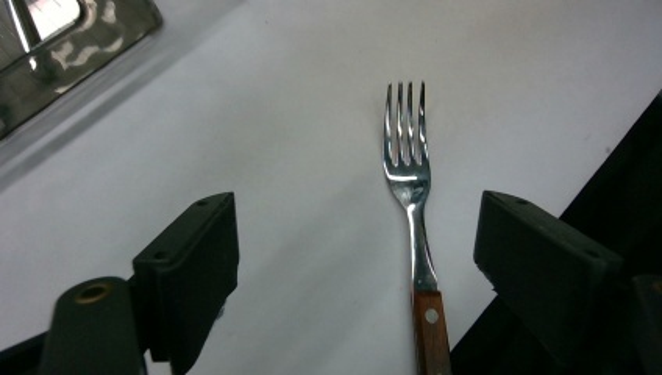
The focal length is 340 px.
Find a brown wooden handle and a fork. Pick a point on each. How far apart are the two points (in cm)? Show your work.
Brown wooden handle: pixel (433, 350), depth ≈ 14.9 cm
Fork: pixel (405, 149), depth ≈ 18.5 cm
Offset in the image plane ≈ 9.3 cm
Depth offset = 18.5 − 14.9 = 3.6 cm
Total distance = √(offset in the image plane² + depth offset²) = √(9.3² + 3.6²) = 10.0 cm
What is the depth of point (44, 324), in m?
0.15
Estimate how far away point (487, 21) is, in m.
0.21
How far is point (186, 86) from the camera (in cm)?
19.4
